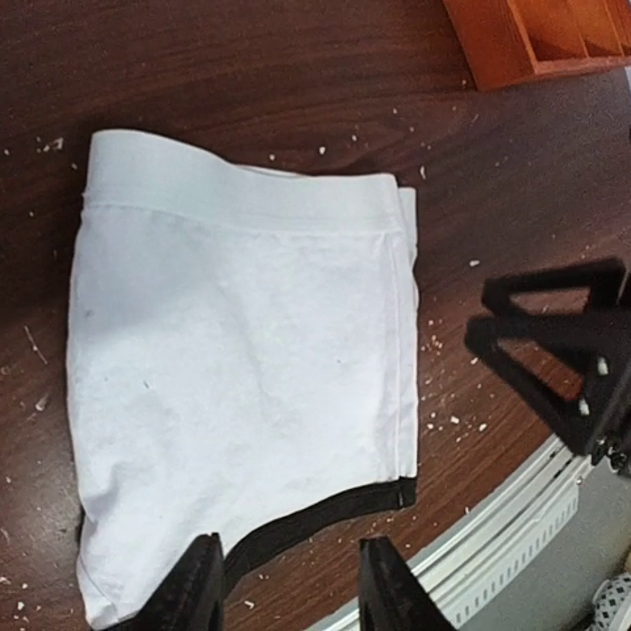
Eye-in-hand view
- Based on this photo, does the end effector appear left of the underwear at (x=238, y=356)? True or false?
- false
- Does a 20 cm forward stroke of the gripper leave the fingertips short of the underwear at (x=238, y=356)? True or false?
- false
